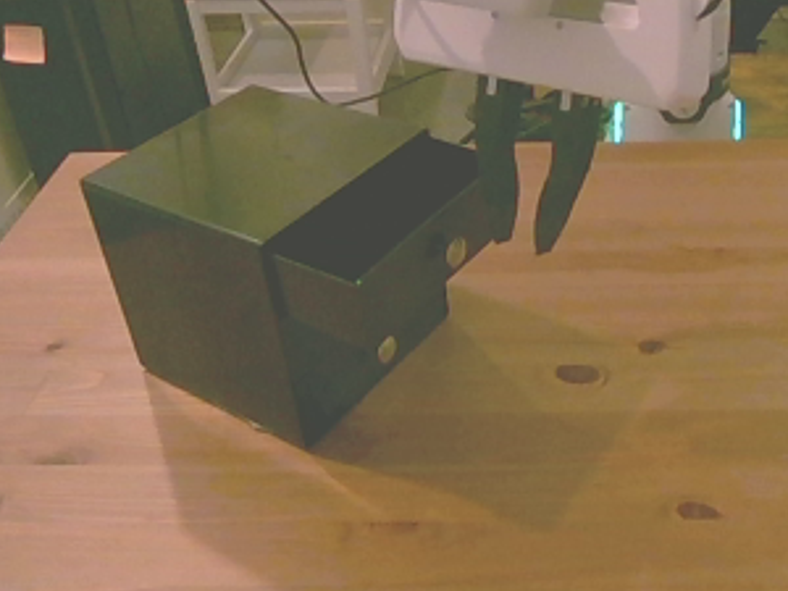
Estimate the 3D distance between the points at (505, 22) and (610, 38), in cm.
7.0
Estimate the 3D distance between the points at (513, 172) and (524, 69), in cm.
7.2
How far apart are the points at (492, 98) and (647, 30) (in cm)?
11.4
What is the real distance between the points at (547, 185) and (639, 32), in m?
0.11
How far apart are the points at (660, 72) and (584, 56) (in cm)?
4.7
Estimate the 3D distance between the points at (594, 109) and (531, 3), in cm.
6.7
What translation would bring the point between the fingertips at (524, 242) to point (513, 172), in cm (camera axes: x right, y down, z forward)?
-0.6, -4.3, 0.3
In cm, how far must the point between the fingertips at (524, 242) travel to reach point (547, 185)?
4.8
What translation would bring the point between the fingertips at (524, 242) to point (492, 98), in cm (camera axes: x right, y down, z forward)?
-1.8, -8.4, -1.8
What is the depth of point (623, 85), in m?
0.54
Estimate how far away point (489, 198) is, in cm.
61.1
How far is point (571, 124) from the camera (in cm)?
56.8
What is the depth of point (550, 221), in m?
0.59
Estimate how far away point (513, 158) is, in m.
0.61
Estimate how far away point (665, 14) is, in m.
0.51
